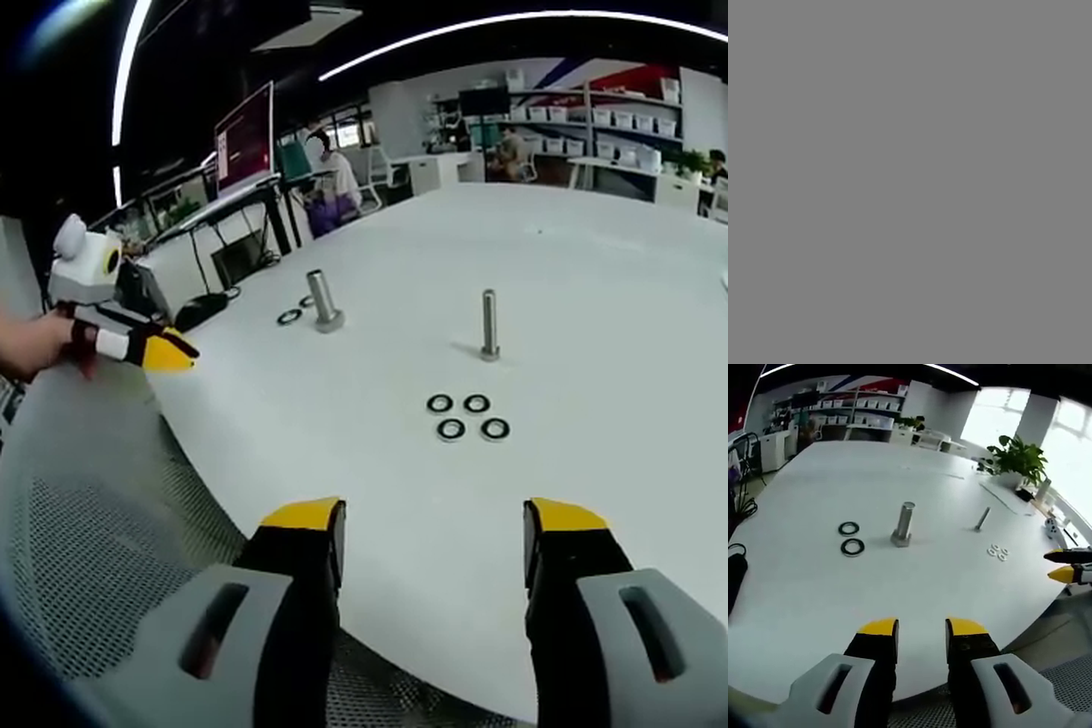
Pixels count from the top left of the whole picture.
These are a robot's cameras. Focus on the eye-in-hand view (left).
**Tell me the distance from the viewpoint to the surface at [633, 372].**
The distance between the lens and the surface at [633, 372] is 7.6 in.

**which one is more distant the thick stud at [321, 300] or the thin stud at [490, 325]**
Out of the thick stud at [321, 300] and the thin stud at [490, 325], the one further from the camera is the thick stud.

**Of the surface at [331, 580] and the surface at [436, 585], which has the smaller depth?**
Between the surface at [331, 580] and the surface at [436, 585], the one more in the foreground is the surface at [331, 580].

